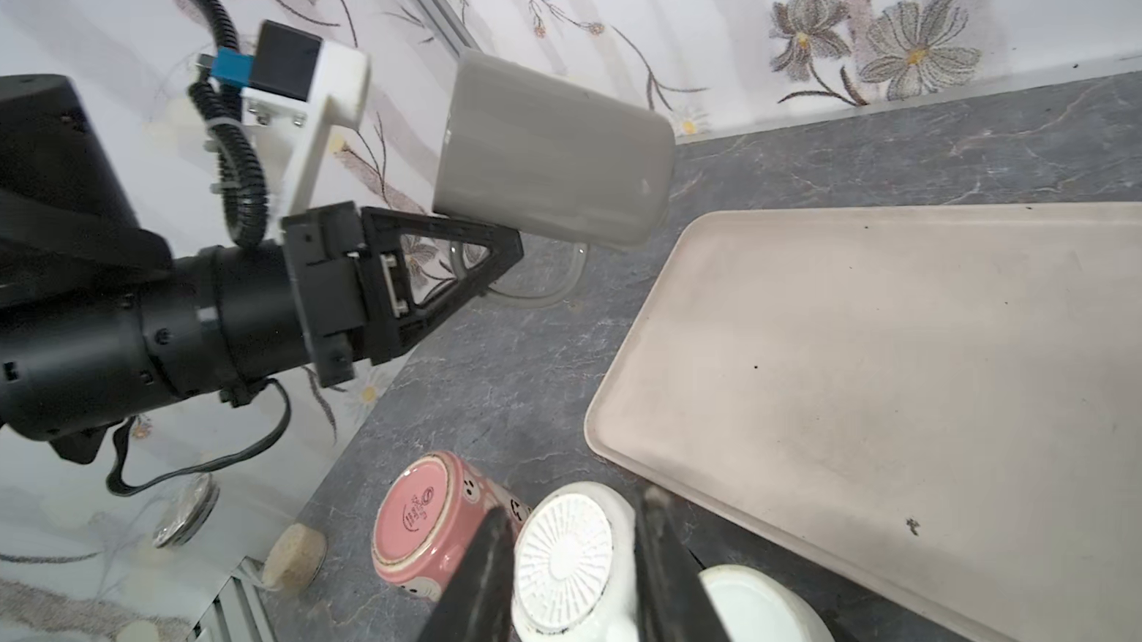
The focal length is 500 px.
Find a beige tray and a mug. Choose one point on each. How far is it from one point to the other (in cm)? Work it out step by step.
Beige tray: pixel (978, 376), depth ≈ 31.0 cm
Mug: pixel (437, 504), depth ≈ 34.8 cm
Difference in the image plane ≈ 36.1 cm
Depth difference = 34.8 - 31.0 = 3.8 cm
Distance = √(difference in the image plane² + depth difference²) = √(36.1² + 3.8²) = 36.3 cm
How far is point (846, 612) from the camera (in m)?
0.28
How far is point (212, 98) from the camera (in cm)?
21.3
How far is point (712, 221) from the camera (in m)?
0.54
